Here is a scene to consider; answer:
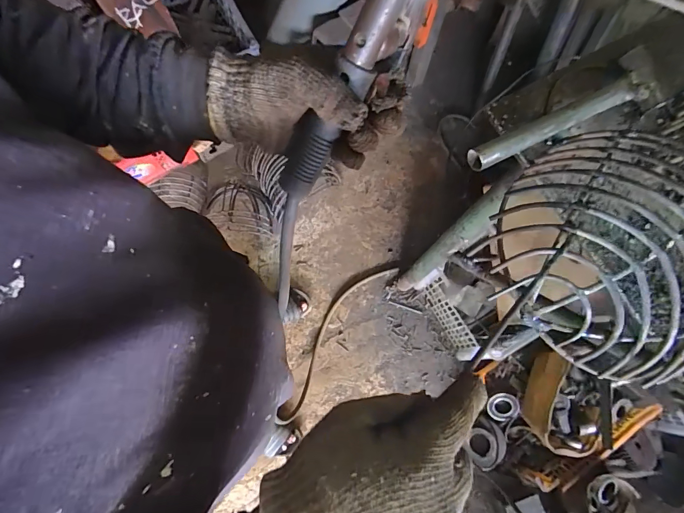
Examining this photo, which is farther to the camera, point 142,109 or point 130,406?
point 142,109

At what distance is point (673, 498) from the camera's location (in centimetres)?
111.3

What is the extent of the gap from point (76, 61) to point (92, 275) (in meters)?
0.182

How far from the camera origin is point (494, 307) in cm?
111.9

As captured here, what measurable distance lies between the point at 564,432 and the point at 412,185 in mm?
928

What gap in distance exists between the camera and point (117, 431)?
198mm

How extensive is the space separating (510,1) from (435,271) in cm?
84.4

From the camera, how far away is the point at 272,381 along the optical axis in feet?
1.041

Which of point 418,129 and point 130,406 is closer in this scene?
point 130,406

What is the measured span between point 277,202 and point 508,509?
1.119m

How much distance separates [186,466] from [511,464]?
3.833 ft

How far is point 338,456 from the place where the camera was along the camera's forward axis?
0.192m

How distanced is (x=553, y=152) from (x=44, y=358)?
47.6 cm

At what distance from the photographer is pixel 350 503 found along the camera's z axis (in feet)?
0.587

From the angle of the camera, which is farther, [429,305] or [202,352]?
[429,305]

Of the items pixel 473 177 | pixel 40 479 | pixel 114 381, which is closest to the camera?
pixel 40 479

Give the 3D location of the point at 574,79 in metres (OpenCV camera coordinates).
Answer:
(0.275, -0.209, 0.453)

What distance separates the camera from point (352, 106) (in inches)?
10.79

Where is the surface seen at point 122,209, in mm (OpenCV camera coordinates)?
(-130, -28, 228)

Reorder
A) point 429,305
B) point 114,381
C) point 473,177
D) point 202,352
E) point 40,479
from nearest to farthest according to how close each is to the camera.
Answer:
point 40,479
point 114,381
point 202,352
point 429,305
point 473,177

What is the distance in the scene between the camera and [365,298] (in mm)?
1269

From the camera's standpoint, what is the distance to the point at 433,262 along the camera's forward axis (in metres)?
0.928

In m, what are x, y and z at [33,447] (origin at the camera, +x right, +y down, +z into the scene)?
(-0.128, 0.079, 0.158)
